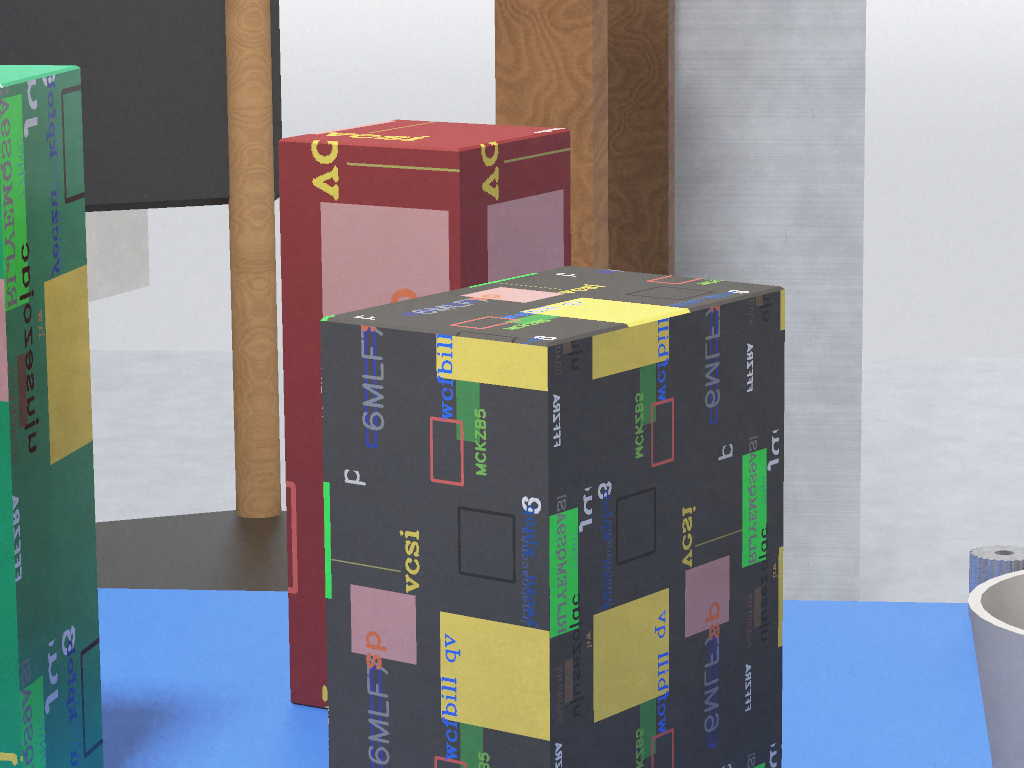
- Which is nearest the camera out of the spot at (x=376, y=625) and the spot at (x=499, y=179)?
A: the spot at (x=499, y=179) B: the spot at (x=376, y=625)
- B
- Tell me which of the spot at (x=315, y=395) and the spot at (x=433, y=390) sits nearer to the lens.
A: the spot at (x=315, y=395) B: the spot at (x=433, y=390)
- B
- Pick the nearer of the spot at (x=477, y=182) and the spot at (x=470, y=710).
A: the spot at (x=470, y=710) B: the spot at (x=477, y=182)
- A
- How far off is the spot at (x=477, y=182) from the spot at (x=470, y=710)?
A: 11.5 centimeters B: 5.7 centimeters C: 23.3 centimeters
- C
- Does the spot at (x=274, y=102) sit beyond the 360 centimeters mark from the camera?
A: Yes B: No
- B
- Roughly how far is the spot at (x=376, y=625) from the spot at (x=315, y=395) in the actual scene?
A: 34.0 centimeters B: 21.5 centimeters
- B
